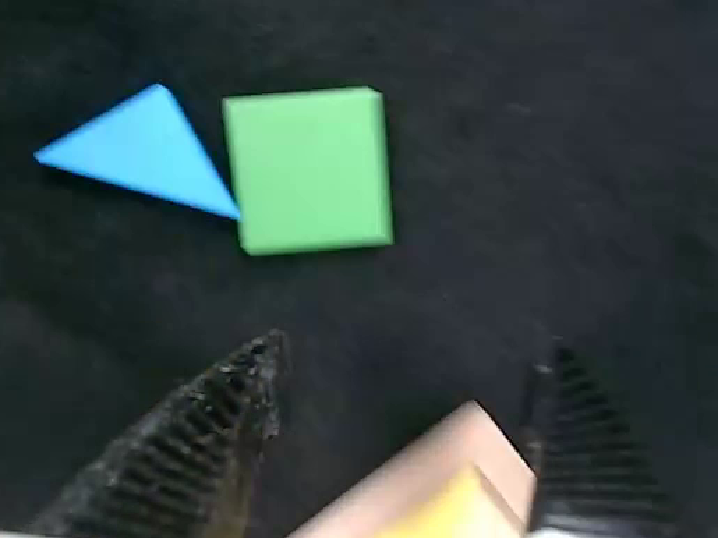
the blue triangle at pixel (x=138, y=151) z distance from camera ... 15.0 centimeters.
d(the green square at pixel (x=308, y=167), the blue triangle at pixel (x=138, y=151)) ... 4.1 centimeters.
the spot at pixel (x=467, y=340) distance from lens ... 17.1 centimeters.
the green square at pixel (x=308, y=167) depth (from camera) ... 15.5 centimeters.
estimated depth of the spot at pixel (x=442, y=206) ... 16.4 centimeters.
the spot at pixel (x=517, y=237) depth (from camera) ... 16.8 centimeters.
range the spot at pixel (x=6, y=340) to the spot at pixel (x=467, y=340) ... 11.8 centimeters.
